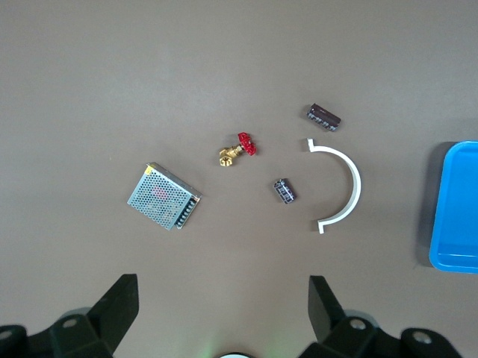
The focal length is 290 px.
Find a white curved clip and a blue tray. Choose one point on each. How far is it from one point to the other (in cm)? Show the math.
White curved clip: at (347, 209), depth ≈ 58.5 cm
Blue tray: at (453, 249), depth ≈ 59.9 cm
Offset in the image plane ≈ 24.4 cm
Depth offset = 59.9 − 58.5 = 1.4 cm
Total distance = √(offset in the image plane² + depth offset²) = √(24.4² + 1.4²) = 24.4 cm
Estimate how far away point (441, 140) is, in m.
0.563
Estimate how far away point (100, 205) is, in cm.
65.9
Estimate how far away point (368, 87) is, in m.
0.557
